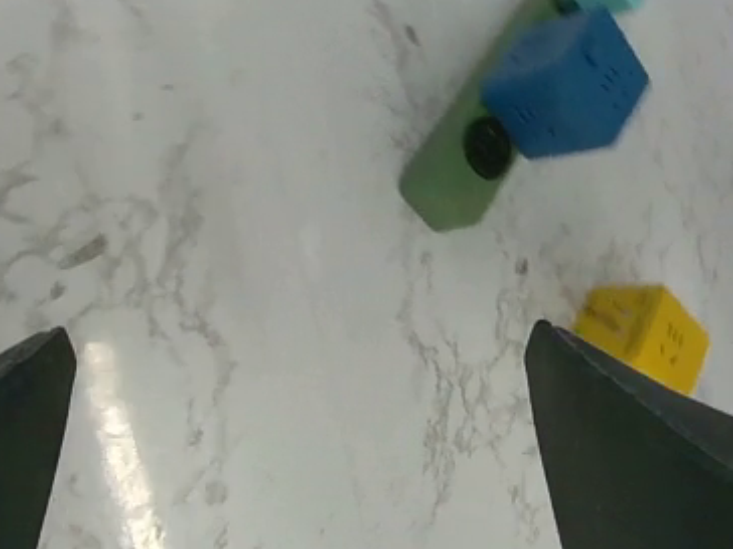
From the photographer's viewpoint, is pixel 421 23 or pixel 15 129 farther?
pixel 421 23

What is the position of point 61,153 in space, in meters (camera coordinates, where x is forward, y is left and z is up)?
(0.352, 0.141, 0.056)

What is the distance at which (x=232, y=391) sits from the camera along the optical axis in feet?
1.305

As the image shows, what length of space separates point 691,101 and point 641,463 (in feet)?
1.987

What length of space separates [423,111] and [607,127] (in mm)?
107

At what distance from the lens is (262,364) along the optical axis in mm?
408

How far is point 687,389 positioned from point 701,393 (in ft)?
0.407

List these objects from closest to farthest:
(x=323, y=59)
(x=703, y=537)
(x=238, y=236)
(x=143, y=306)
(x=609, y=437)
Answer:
(x=703, y=537)
(x=609, y=437)
(x=143, y=306)
(x=238, y=236)
(x=323, y=59)

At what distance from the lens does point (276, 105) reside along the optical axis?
42.0 cm

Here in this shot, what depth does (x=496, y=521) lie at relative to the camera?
0.497 m

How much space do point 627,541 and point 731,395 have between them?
1.977ft

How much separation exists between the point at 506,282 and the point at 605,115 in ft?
0.413

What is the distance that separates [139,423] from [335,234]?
147mm

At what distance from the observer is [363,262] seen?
0.448 metres

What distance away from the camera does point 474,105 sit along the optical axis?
1.522 feet

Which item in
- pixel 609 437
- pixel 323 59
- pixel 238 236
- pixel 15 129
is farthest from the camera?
pixel 323 59

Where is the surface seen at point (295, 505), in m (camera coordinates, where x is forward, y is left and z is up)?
(0.416, 0.038, -0.121)

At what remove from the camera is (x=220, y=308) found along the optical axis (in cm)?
39.6

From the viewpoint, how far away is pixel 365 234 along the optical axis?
45.0 cm

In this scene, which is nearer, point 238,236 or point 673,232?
point 238,236

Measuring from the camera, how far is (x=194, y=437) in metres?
0.384

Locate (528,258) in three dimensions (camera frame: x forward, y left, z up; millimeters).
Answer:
(525, -105, 11)

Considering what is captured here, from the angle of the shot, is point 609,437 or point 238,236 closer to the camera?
point 609,437
